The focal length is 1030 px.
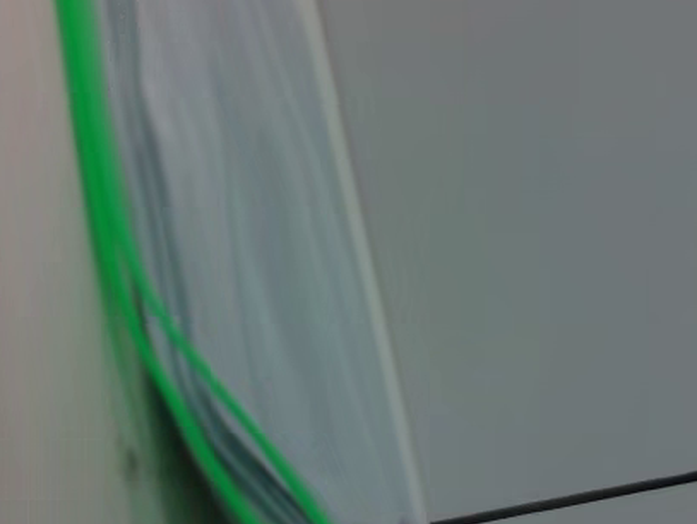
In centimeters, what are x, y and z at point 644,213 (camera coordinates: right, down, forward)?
(12.1, -2.0, 42.9)

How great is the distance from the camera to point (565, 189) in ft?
1.434

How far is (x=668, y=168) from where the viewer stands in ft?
1.416

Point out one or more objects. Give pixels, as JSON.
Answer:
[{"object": "zipper", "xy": [117, 264]}, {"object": "bag", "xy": [271, 315]}]

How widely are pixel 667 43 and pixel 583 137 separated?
0.174ft

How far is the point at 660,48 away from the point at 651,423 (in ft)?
0.518

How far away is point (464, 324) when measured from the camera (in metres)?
0.429

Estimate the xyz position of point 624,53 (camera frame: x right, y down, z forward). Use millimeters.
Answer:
(116, -88, 447)

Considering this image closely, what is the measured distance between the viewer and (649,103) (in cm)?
44.0

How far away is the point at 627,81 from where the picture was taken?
0.444 meters

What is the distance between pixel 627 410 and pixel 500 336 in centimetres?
5.7

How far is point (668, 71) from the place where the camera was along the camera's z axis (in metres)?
0.442

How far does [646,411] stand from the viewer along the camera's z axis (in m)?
0.409

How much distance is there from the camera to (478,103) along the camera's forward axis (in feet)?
1.480

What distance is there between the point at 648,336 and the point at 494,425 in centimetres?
7.1
